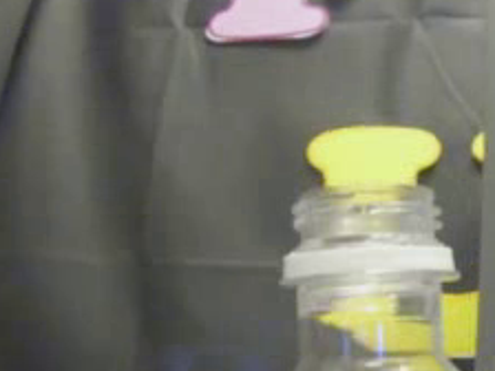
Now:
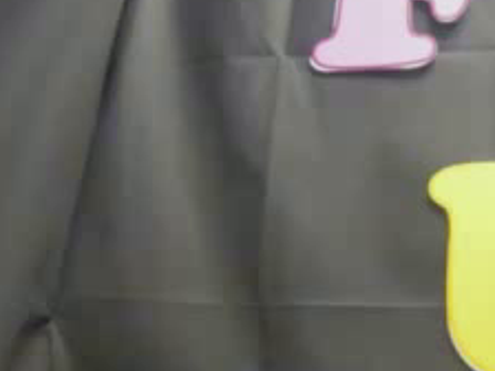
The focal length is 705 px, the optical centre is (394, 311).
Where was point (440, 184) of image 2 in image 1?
[319, 148]
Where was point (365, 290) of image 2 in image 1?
[241, 250]
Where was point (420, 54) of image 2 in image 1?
[312, 24]
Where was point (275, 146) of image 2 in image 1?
[166, 113]
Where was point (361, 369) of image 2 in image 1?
[232, 328]
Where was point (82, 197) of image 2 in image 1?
out of view
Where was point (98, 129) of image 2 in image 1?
[7, 97]
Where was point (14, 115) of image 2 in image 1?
out of view
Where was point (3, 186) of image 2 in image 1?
out of view
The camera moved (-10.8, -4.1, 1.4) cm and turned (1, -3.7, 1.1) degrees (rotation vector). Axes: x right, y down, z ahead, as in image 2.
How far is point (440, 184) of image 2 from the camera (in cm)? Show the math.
Same point in image 1: (319, 148)
Lens distortion: too large to triangulate
Depth by eye ≈ 90.9 cm
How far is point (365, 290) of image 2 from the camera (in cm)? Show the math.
Same point in image 1: (241, 250)
Lens distortion: too large to triangulate
Depth by eye ≈ 90.4 cm
